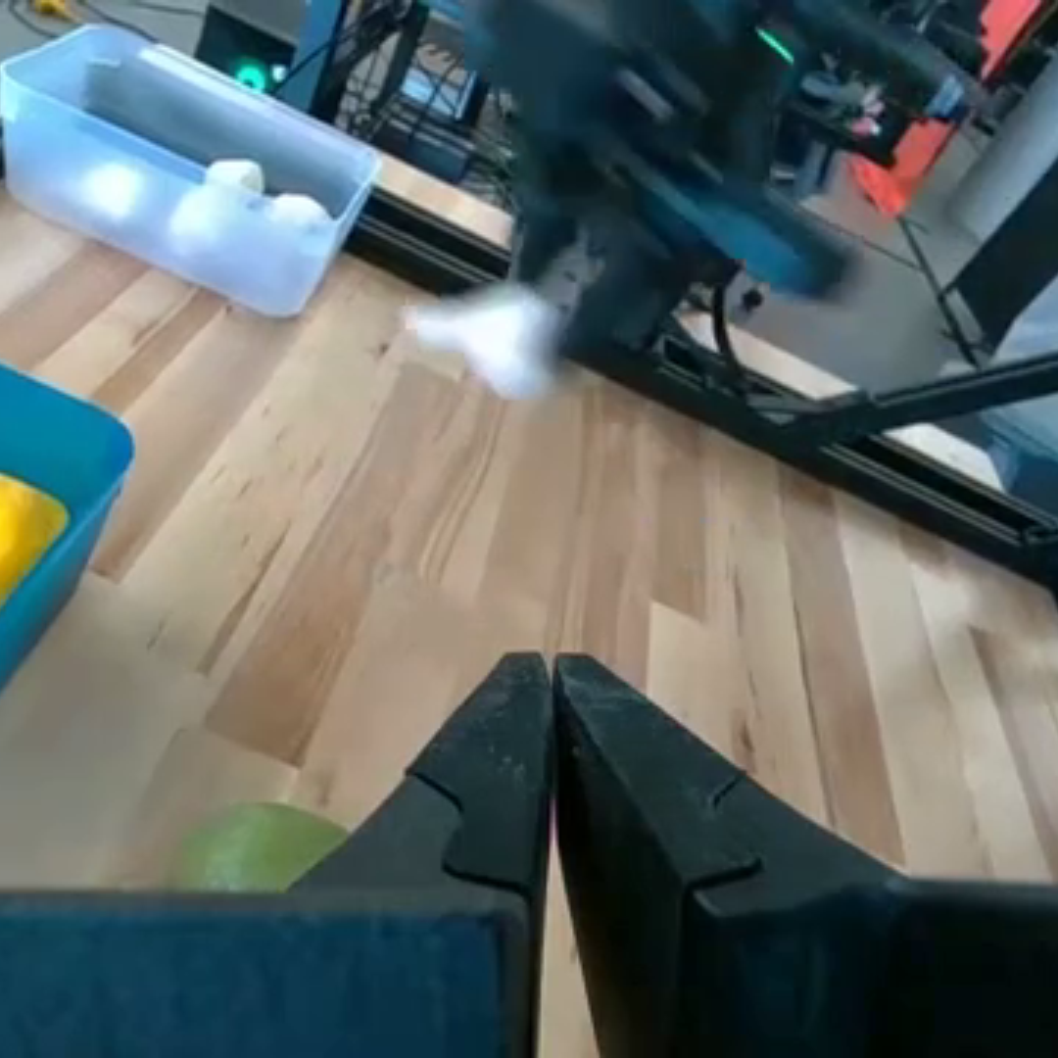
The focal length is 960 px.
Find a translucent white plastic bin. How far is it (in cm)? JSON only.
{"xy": [116, 83], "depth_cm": 57.4}
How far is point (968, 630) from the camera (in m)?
0.585
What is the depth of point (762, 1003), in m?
0.049
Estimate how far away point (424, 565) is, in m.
0.435
